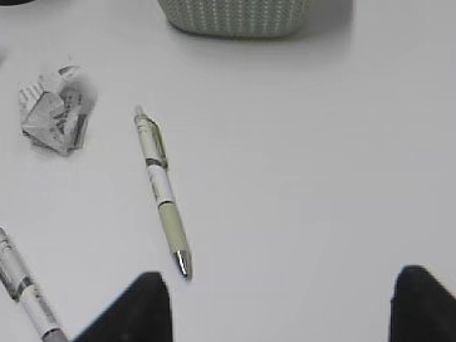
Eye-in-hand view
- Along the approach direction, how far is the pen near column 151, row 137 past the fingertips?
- 31.3cm forward.
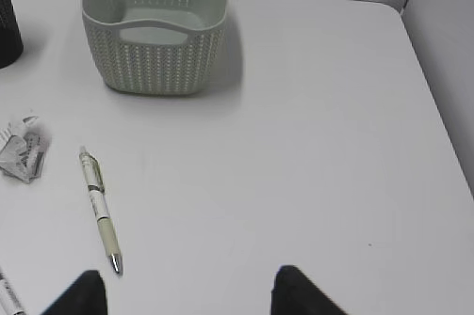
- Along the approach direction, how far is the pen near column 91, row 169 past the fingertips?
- 31.4cm forward.
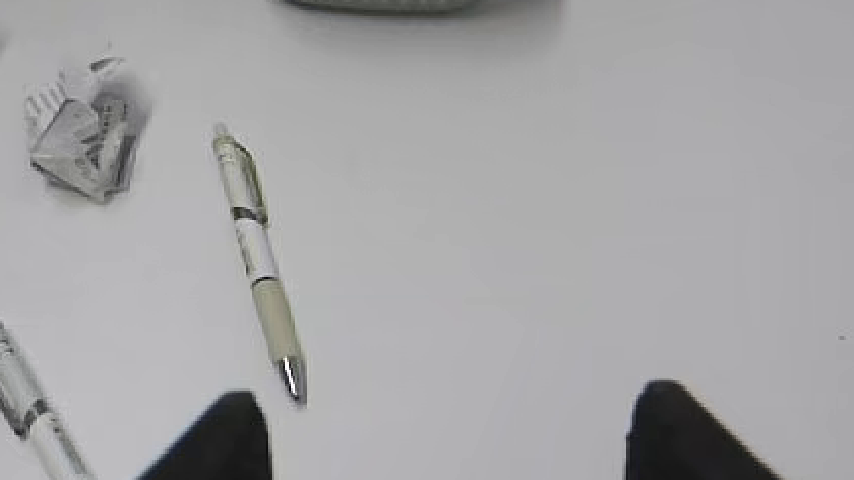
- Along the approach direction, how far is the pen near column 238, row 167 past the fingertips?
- 31.6cm forward.
